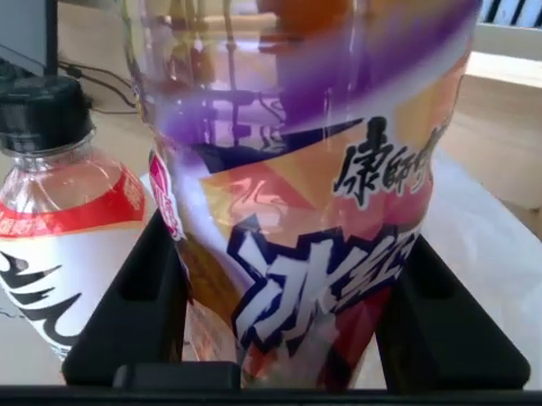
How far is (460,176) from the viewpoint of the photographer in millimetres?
161

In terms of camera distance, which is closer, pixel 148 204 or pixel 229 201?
pixel 229 201

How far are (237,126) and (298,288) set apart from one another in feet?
0.111

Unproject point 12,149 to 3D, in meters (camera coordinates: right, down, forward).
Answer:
(-0.082, -0.017, 0.111)

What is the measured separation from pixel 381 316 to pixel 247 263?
4.2cm

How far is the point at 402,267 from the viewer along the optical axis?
0.086m

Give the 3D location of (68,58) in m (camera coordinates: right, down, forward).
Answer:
(-0.433, -0.311, 0.758)

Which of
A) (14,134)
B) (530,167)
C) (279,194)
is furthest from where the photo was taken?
(530,167)

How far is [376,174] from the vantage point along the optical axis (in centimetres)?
6.3

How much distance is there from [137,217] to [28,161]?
1.56 inches

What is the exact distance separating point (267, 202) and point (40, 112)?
0.087 m

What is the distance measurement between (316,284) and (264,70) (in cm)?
4.2

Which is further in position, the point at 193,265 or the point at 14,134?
the point at 14,134

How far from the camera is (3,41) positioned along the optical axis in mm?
524

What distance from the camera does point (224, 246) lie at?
0.069 metres

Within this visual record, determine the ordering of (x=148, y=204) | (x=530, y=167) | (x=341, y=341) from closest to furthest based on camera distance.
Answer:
(x=341, y=341) → (x=148, y=204) → (x=530, y=167)

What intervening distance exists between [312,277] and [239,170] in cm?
2.6

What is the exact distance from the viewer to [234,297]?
0.076 meters

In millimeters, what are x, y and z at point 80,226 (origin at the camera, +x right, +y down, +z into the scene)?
(-63, 8, 119)

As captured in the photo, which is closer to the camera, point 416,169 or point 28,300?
point 416,169

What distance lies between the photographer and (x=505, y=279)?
13.7cm

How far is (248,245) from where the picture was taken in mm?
67

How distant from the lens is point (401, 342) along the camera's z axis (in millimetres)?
82
